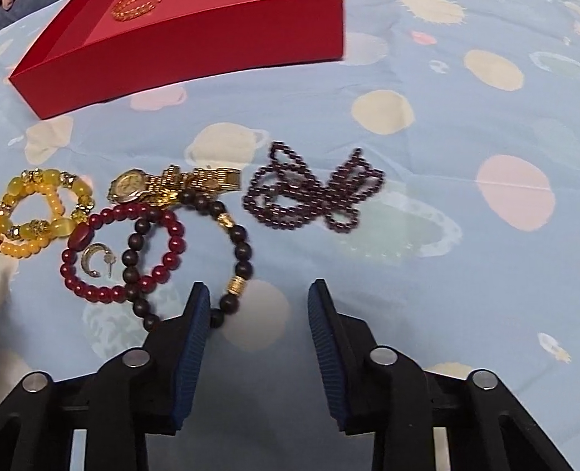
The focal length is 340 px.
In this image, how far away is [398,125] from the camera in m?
0.170

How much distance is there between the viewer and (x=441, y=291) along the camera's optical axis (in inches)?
5.14

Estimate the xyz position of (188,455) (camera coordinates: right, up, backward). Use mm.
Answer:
(-37, -86, -109)

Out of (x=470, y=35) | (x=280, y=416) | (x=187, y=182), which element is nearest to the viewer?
(x=280, y=416)

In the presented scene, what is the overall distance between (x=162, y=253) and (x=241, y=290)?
0.042 meters

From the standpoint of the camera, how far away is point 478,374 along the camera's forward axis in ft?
0.246

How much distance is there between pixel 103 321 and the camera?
5.37 inches

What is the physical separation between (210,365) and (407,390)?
0.081 m

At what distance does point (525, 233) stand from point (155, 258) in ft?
0.571

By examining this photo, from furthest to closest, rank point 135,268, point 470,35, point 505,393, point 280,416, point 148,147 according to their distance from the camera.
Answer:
point 470,35 > point 148,147 > point 135,268 > point 280,416 > point 505,393

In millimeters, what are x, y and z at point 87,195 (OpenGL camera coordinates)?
(-113, 21, -169)

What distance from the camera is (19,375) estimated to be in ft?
0.405

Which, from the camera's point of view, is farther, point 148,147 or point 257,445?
point 148,147

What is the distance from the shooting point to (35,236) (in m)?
0.156

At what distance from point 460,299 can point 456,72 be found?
0.491ft

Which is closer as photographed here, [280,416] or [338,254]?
[280,416]

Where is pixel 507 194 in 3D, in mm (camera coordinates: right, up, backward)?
(108, 18, -146)

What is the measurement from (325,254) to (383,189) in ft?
0.137

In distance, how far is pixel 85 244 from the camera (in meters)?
0.156

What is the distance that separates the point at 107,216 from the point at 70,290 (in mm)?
43

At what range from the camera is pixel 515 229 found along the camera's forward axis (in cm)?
13.8

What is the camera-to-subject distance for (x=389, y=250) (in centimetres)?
14.1

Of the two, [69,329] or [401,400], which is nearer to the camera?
[401,400]
